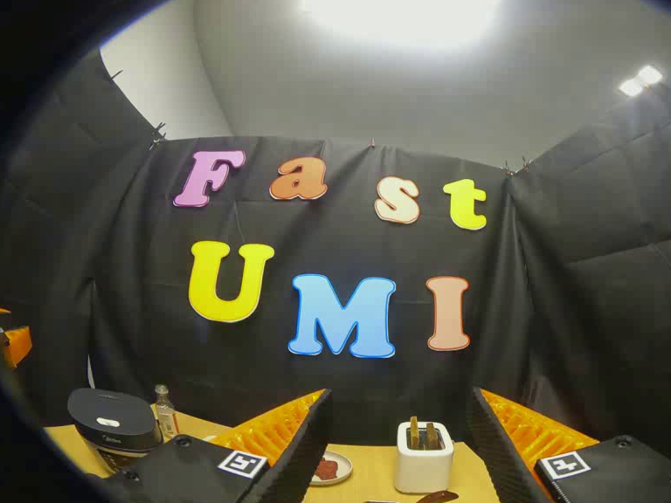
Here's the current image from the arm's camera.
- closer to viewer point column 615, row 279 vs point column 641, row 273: point column 641, row 273
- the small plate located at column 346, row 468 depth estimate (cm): 52
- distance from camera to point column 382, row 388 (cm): 85
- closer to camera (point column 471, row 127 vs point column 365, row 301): point column 365, row 301
